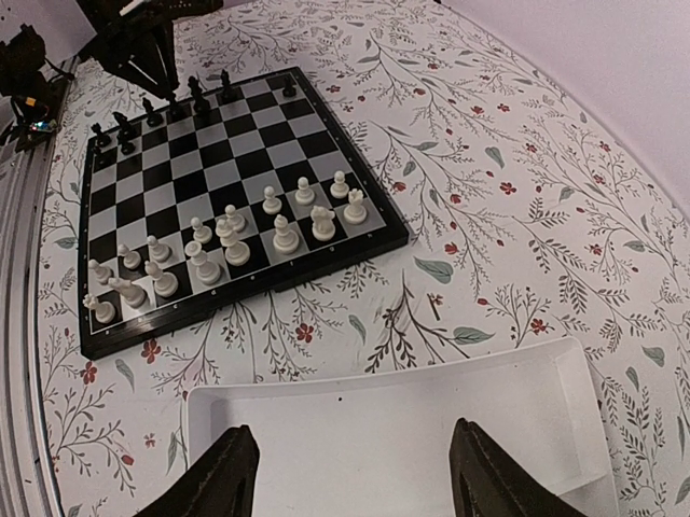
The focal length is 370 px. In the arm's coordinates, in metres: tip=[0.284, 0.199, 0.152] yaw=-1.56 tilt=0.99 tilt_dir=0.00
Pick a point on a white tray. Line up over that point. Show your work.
White tray: pixel (356, 446)
Where the gripper would land: (348, 451)
Error right in the picture ≈ 0.005 m
Error up in the picture ≈ 0.003 m
Picture right, in the arm's axes = (cos(yaw), sin(yaw)) = (cos(-1.56), sin(-1.56)) = (0.011, -1.000)
Picture up, in the arm's axes = (-sin(yaw), cos(yaw)) = (1.000, 0.011)
Move = error right * picture right + error up * picture up = 0.005 * (0.011, -1.000) + 0.003 * (1.000, 0.011) = (0.003, -0.005) m
Target = tip + move = (0.284, 0.199) + (0.003, -0.005) = (0.287, 0.194) m
Distance to move = sqrt(0.003^2 + (-0.005)^2) = 0.006 m
Lined up before moving (within 0.02 m)? 0.006 < 0.02, so yes
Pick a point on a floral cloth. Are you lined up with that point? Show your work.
Floral cloth: pixel (547, 239)
Where the gripper would land: (348, 451)
Error right in the picture ≈ 0.185 m
Error up in the picture ≈ 0.164 m
Picture right, in the arm's axes = (cos(yaw), sin(yaw)) = (cos(-1.56), sin(-1.56)) = (0.011, -1.000)
Picture up, in the arm's axes = (-sin(yaw), cos(yaw)) = (1.000, 0.011)
Move = error right * picture right + error up * picture up = 0.185 * (0.011, -1.000) + 0.164 * (1.000, 0.011) = (0.166, -0.183) m
Target = tip + move = (0.284, 0.199) + (0.166, -0.183) = (0.450, 0.016) m
Distance to move = sqrt(0.166^2 + (-0.183)^2) = 0.247 m
Lined up (within 0.02 m)? 0.247 >= 0.02, so no
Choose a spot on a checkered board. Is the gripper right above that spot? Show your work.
Checkered board: pixel (192, 166)
Where the gripper would land: (348, 451)
Error right in the picture ≈ -0.146 m
Error up in the picture ≈ 0.241 m
Picture right, in the arm's axes = (cos(yaw), sin(yaw)) = (cos(-1.56), sin(-1.56)) = (0.011, -1.000)
Picture up, in the arm's axes = (-sin(yaw), cos(yaw)) = (1.000, 0.011)
Move = error right * picture right + error up * picture up = -0.146 * (0.011, -1.000) + 0.241 * (1.000, 0.011) = (0.239, 0.149) m
Target = tip + move = (0.284, 0.199) + (0.239, 0.149) = (0.523, 0.348) m
Distance to move = sqrt(0.239^2 + 0.149^2) = 0.282 m
Lined up (within 0.02 m)? 0.282 >= 0.02, so no
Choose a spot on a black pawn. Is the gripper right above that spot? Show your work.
Black pawn: pixel (154, 119)
Where the gripper would land: (348, 451)
Error right in the picture ≈ -0.216 m
Error up in the picture ≈ 0.319 m
Picture right, in the arm's axes = (cos(yaw), sin(yaw)) = (cos(-1.56), sin(-1.56)) = (0.011, -1.000)
Picture up, in the arm's axes = (-sin(yaw), cos(yaw)) = (1.000, 0.011)
Move = error right * picture right + error up * picture up = -0.216 * (0.011, -1.000) + 0.319 * (1.000, 0.011) = (0.317, 0.220) m
Target = tip + move = (0.284, 0.199) + (0.317, 0.220) = (0.601, 0.419) m
Distance to move = sqrt(0.317^2 + 0.220^2) = 0.386 m
Lined up (within 0.02 m)? 0.386 >= 0.02, so no
